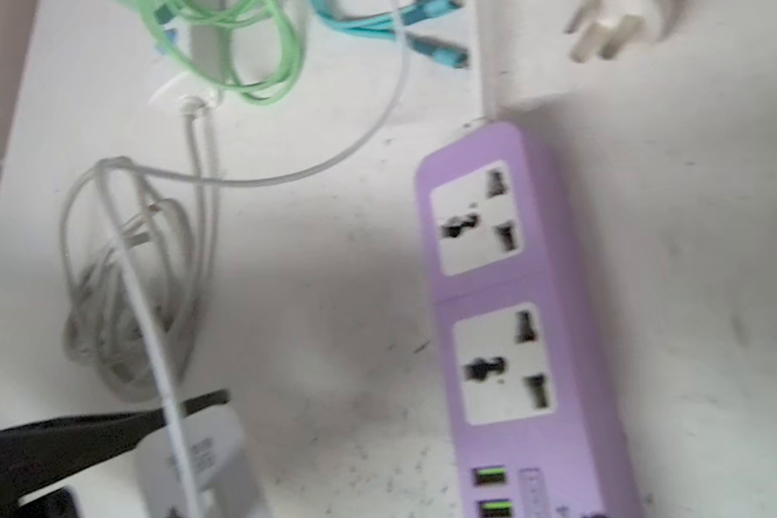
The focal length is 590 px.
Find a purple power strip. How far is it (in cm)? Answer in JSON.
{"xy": [531, 400], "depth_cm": 19.0}
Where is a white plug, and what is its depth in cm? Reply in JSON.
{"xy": [625, 10], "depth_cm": 20.4}
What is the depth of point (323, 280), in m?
0.30
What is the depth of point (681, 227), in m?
0.20
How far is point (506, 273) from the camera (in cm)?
20.6
